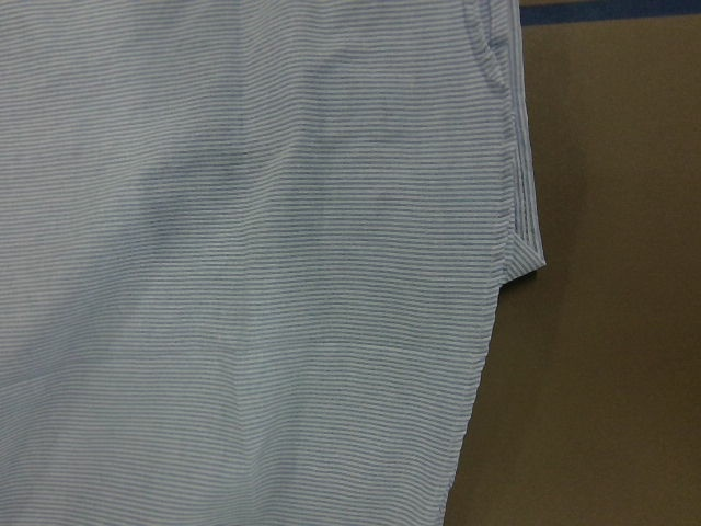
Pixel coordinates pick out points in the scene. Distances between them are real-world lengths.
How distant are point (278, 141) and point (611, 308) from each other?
184 millimetres

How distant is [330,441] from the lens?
0.259 meters

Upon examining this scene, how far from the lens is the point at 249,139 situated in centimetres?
25.6

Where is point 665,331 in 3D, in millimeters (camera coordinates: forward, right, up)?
(247, 153, -34)

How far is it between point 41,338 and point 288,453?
0.482 ft

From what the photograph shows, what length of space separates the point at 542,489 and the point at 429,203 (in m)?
0.157

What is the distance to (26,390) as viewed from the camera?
0.926ft

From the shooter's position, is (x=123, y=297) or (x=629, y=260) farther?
(x=123, y=297)

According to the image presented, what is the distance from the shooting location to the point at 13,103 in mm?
283

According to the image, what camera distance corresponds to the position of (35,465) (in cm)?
28.4

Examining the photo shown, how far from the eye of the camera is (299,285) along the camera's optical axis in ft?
0.844

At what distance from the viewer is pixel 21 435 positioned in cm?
28.5

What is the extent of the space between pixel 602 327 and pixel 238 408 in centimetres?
18.9

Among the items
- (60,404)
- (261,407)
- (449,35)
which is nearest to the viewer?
(449,35)

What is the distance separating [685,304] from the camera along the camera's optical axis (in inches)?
9.64

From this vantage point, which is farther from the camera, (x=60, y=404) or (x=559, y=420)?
(x=60, y=404)

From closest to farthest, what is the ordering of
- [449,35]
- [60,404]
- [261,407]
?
[449,35]
[261,407]
[60,404]

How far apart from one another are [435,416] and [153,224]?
174 millimetres

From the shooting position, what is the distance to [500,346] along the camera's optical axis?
0.258m

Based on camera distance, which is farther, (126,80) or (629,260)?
(126,80)

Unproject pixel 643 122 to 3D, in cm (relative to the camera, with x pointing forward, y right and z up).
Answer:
(24.6, 14.2, 6.8)

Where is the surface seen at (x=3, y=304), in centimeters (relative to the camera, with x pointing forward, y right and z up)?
(27.4, -18.9, -2.3)

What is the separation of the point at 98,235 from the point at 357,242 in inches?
5.34
